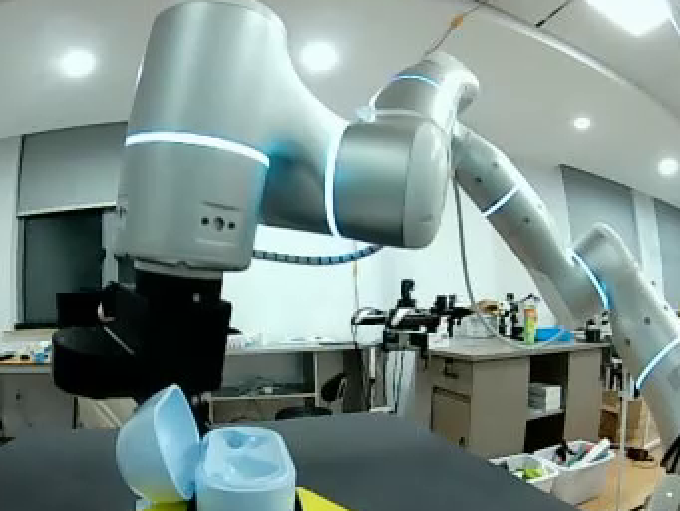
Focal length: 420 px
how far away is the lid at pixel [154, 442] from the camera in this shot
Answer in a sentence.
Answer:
I'd estimate 9 cm.
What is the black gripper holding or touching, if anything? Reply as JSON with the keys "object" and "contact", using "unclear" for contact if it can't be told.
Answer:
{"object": "open pale blue case", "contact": "unclear"}
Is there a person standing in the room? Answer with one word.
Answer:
No
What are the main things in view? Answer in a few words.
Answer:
Robot arm, pale blue case, dark table, cabinets, white bins, ceiling lights
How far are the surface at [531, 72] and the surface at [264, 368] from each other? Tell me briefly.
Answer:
Around 267 cm.
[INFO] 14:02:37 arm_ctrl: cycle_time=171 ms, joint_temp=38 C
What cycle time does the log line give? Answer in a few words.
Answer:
171 ms
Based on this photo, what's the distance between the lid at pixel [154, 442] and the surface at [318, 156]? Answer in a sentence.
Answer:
That's roughly 25 cm.
